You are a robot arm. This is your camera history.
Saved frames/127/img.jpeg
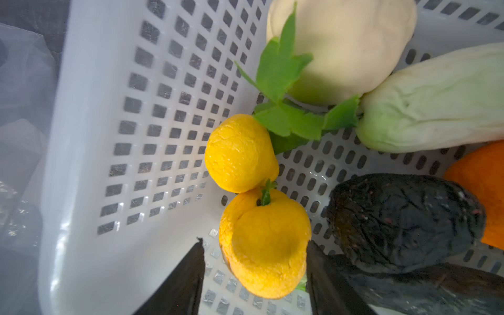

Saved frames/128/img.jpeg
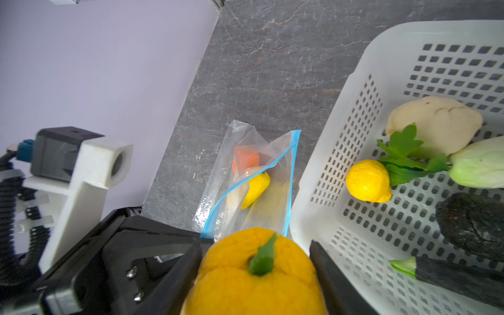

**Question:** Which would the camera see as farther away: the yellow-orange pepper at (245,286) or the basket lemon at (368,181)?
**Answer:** basket lemon

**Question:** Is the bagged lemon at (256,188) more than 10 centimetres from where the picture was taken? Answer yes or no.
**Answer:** yes

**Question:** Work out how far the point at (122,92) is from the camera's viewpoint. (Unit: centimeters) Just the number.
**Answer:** 48.8

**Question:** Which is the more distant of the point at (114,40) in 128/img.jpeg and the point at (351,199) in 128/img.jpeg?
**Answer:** point at (114,40) in 128/img.jpeg

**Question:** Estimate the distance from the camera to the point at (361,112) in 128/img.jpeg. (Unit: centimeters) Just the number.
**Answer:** 23.0

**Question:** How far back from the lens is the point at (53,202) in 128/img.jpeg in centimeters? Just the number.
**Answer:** 12.1

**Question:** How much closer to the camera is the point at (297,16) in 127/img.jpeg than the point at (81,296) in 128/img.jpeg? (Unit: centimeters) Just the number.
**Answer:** 2.9

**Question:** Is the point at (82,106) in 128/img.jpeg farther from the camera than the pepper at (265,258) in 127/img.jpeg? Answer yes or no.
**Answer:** yes

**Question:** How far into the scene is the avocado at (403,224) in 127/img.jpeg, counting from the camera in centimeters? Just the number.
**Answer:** 9.0

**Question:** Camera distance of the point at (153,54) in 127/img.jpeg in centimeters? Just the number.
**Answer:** 8.2

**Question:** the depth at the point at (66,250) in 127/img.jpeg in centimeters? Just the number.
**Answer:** 8.2

